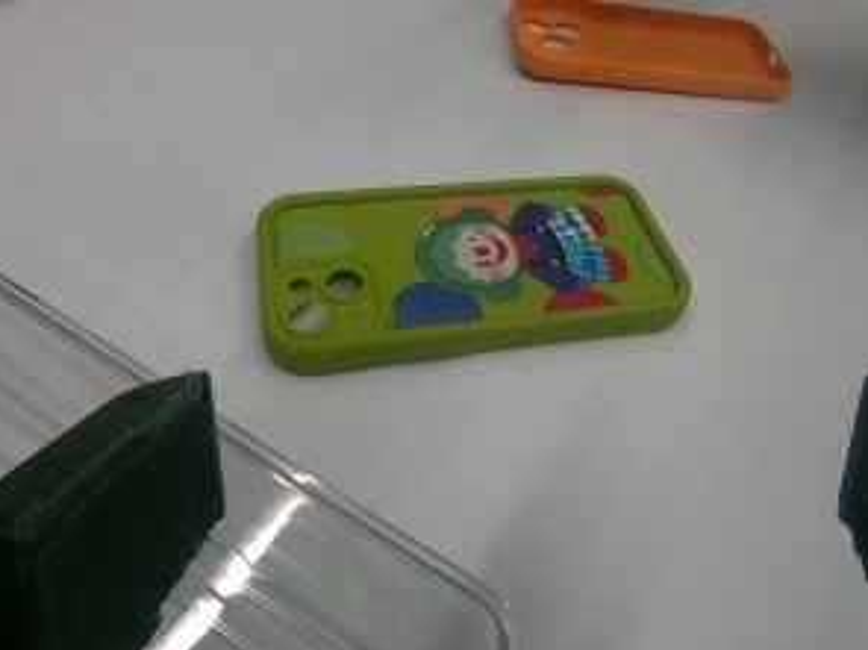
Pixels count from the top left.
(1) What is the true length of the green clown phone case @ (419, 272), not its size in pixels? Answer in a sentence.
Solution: The maximum extent of the green clown phone case @ (419, 272) is roughly 0.149 m.
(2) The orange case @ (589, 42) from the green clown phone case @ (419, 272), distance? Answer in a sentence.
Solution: The distance separating the orange case @ (589, 42) and the green clown phone case @ (419, 272) is roughly 0.218 m.
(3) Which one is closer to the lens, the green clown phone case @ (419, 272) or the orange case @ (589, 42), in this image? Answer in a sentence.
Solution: Between the green clown phone case @ (419, 272) and the orange case @ (589, 42), the one closer to the camera is the green clown phone case.
